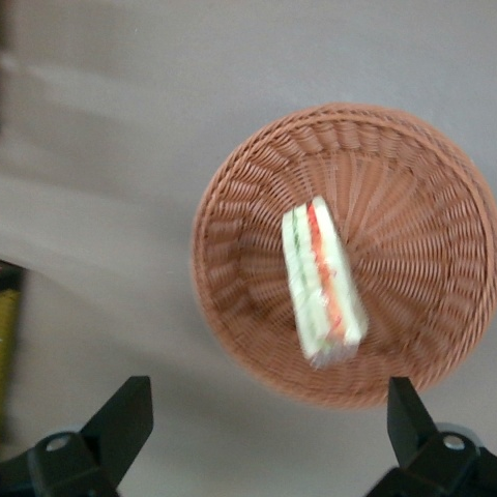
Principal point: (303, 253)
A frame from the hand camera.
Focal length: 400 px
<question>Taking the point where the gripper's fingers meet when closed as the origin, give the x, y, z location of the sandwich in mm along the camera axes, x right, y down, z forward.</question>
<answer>[29, -27, 173]</answer>
